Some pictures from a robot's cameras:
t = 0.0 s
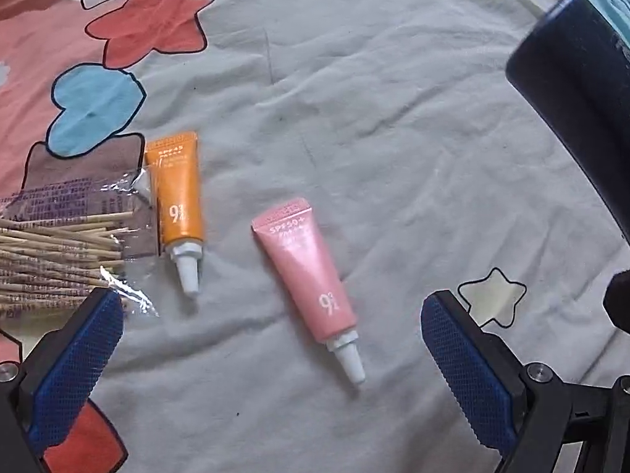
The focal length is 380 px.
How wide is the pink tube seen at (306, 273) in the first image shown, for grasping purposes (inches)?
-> 0.7 inches
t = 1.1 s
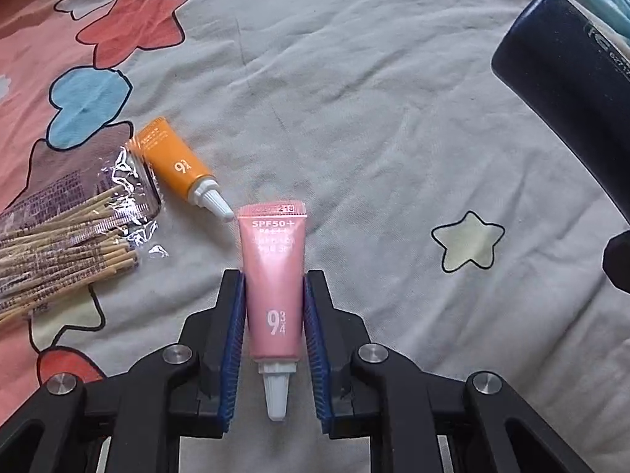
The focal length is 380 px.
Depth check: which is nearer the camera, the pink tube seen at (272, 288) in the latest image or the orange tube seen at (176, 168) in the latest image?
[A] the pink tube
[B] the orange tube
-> [A]
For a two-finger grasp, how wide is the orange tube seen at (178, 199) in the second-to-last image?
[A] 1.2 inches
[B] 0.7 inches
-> [B]
